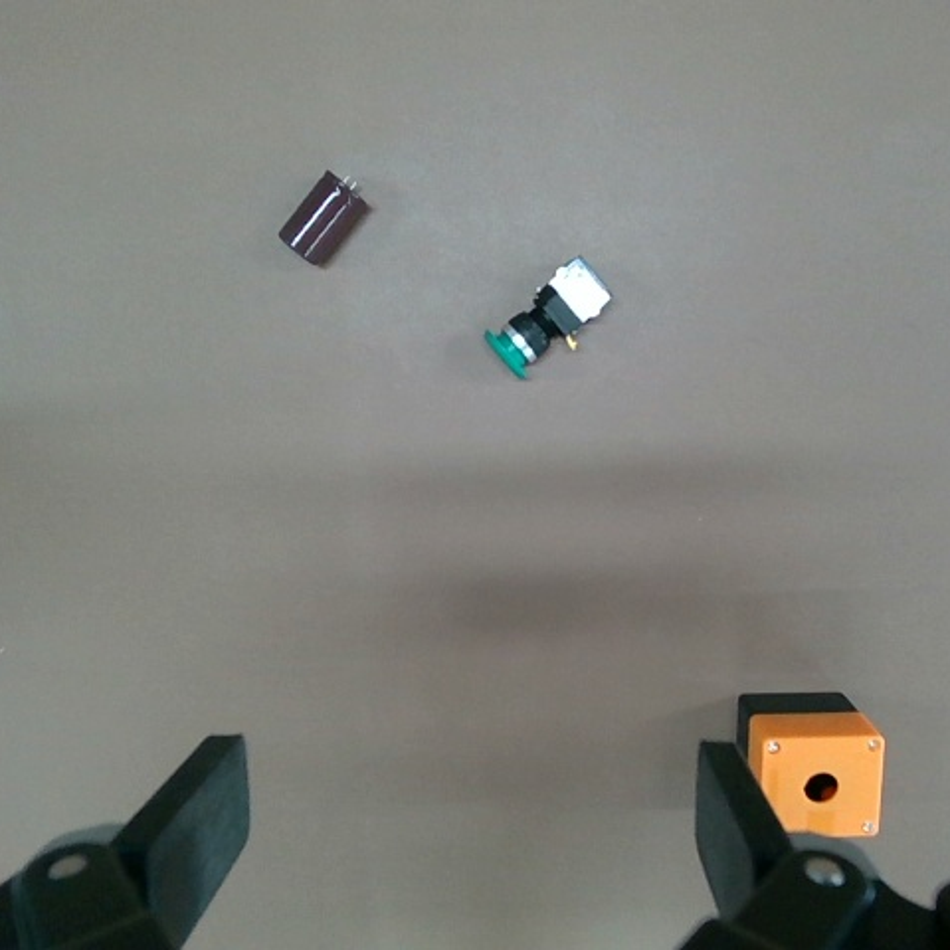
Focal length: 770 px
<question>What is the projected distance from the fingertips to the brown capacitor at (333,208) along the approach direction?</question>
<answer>13 inches</answer>
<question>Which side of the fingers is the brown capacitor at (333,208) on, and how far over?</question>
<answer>left: 4 inches</answer>
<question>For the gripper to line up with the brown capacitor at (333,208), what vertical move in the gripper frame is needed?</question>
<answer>up: 7 inches</answer>
